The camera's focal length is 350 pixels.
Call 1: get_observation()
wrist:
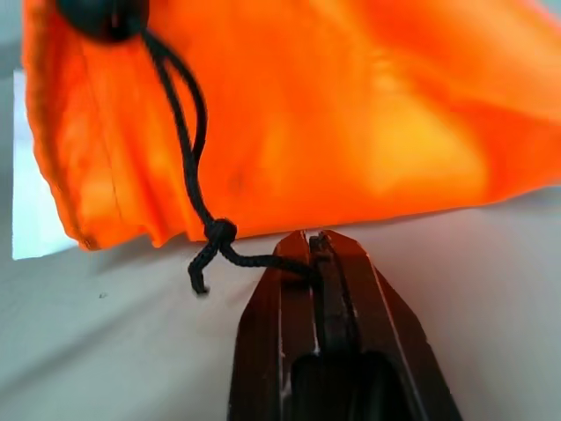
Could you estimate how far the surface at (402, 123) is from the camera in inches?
Roughly 4.7 inches.
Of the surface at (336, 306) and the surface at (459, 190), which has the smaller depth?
The surface at (336, 306).
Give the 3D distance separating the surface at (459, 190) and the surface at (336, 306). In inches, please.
Roughly 3.0 inches.
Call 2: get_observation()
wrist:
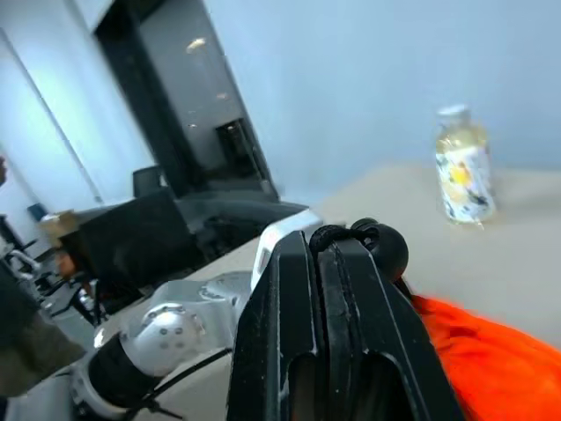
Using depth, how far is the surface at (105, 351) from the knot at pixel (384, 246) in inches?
Roughly 11.1 inches.
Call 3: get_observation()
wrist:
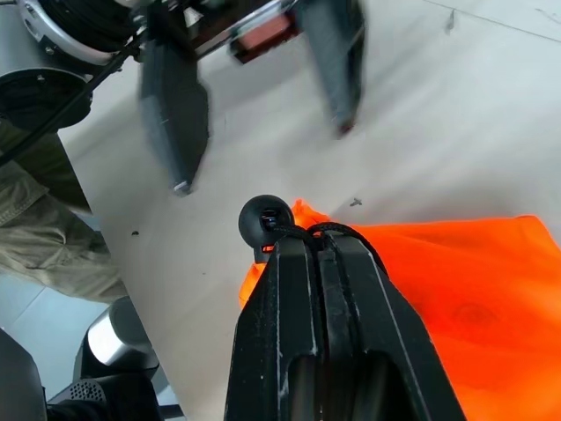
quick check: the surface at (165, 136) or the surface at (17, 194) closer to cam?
The surface at (165, 136).
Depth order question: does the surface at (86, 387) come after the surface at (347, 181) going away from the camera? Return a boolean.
True
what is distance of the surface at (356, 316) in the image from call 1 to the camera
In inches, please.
Roughly 2.4 inches.
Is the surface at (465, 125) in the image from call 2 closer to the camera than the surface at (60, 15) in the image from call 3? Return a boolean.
False
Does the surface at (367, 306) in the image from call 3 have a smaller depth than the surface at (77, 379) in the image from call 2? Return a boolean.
True
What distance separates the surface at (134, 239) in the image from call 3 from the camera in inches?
Roughly 11.4 inches.
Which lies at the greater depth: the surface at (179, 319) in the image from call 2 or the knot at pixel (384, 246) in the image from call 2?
The surface at (179, 319) in the image from call 2.
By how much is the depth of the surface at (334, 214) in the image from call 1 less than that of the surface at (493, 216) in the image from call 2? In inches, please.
14.3 inches.
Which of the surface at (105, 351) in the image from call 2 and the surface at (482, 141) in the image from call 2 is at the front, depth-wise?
The surface at (105, 351) in the image from call 2.
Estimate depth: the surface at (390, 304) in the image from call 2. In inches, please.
Roughly 2.5 inches.
